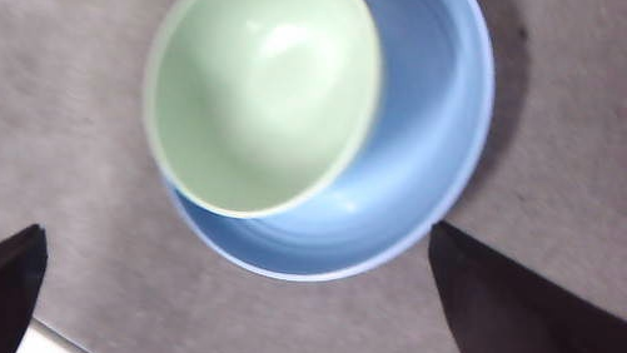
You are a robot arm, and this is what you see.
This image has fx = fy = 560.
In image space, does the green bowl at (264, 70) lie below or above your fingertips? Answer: above
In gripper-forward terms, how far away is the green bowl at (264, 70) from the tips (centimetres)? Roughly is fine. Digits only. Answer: 22
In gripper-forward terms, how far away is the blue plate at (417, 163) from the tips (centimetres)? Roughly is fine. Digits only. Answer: 15
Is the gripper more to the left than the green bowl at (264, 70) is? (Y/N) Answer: Y
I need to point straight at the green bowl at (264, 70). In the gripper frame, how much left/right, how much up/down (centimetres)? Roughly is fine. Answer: right: 2 and down: 3
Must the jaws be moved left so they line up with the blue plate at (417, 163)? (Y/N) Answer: N
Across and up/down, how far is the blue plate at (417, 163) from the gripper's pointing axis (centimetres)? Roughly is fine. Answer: right: 9 and down: 6
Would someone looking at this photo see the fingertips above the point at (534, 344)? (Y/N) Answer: Y
